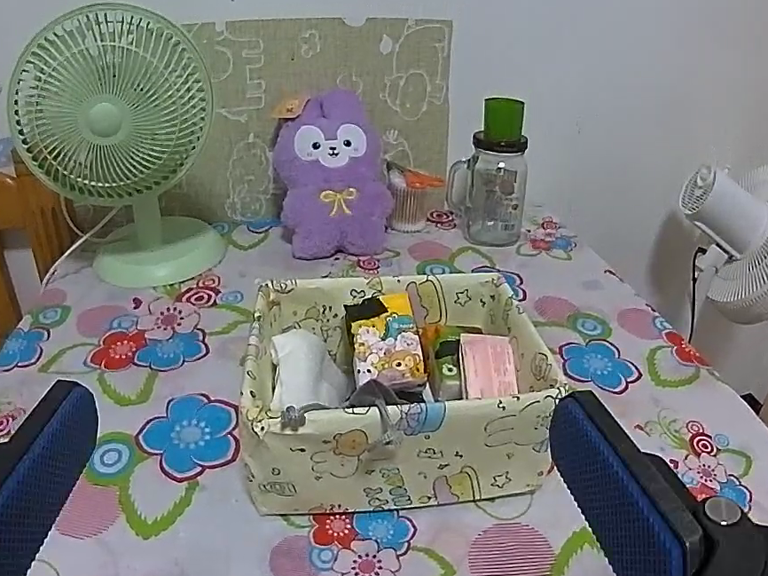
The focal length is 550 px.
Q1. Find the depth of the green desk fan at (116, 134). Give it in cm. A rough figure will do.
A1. Approximately 50 cm.

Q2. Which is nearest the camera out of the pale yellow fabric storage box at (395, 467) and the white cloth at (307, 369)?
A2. The pale yellow fabric storage box is closer to the camera.

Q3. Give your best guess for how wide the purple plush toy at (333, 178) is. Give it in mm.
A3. About 143 mm across.

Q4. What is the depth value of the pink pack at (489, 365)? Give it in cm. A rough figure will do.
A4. About 36 cm.

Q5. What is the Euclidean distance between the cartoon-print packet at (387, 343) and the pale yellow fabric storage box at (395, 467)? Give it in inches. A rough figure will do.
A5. Looks like 4 in.

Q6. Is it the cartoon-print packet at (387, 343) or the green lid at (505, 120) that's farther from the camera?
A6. The green lid, I'd say.

